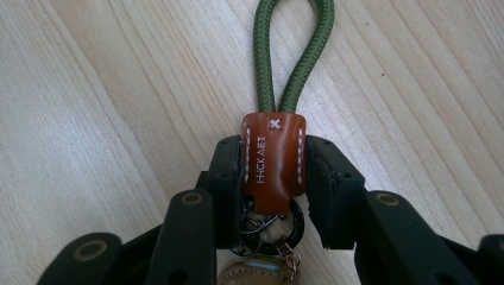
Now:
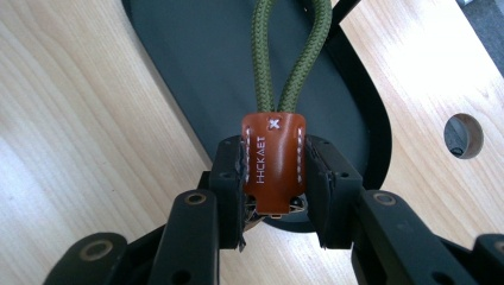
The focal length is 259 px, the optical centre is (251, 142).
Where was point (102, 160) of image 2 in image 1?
[364, 21]
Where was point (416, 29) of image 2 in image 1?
out of view
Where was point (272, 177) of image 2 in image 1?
moved
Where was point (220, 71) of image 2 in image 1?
out of view
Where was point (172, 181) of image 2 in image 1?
[488, 65]
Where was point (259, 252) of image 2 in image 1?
out of view
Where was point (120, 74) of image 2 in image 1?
out of view
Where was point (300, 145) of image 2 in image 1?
on the gripper
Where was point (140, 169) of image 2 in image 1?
[429, 40]
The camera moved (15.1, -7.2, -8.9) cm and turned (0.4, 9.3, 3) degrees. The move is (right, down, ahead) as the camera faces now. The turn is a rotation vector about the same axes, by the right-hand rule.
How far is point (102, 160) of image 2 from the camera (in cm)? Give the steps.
Match in image 1: (364, 21)
Lens distortion: small
With the camera's turn undone = (364, 21) rotated by (-0.4, -9.3, -3) degrees = (311, 25)
Parallax in x = 311 - 102 = 209 px
Pixels from centre = 311 - 251 = 60 px
Depth = (focal length * move right - pixels from centre * move ahead) / parallax = (259 * 15.1 - 60 * (-8.9)) / 209 = (3910.9 - (-534)) / 209 = 4444.9 / 209 = 21.3 cm
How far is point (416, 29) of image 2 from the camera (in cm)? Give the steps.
Match in image 1: out of view, so can't triangulate
Depth by eye ~ 26.9 cm
